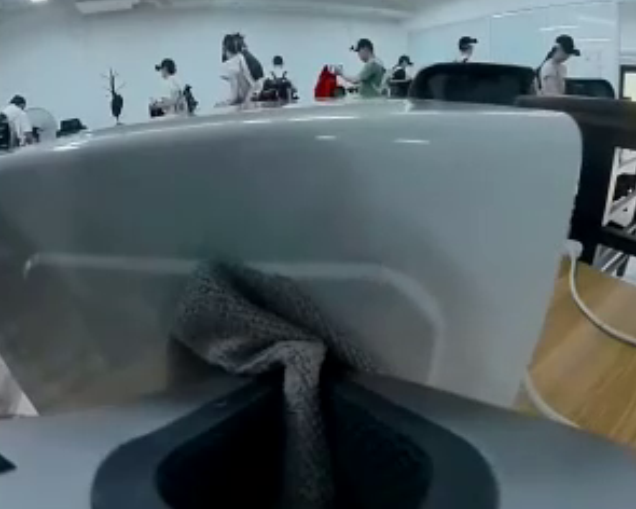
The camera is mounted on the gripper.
Do you have the grey cloth in sight? Answer yes or no. -> yes
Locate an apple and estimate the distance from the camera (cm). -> I can't see the apple here.
Checking: how far is point (505, 212) from point (402, 130)? -> roughly 4.3 cm
